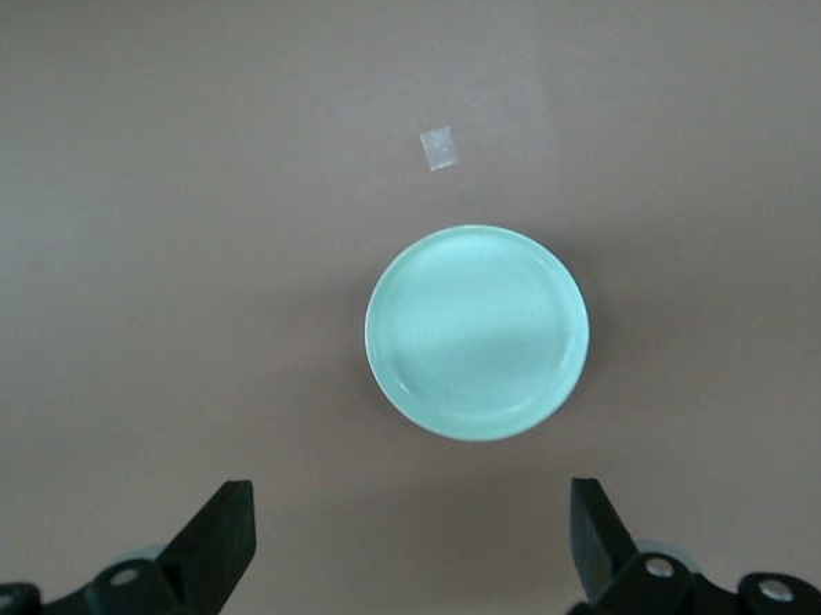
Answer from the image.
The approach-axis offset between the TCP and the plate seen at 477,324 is 0.298 meters.
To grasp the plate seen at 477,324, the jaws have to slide right.
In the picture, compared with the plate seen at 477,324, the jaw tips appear lower.
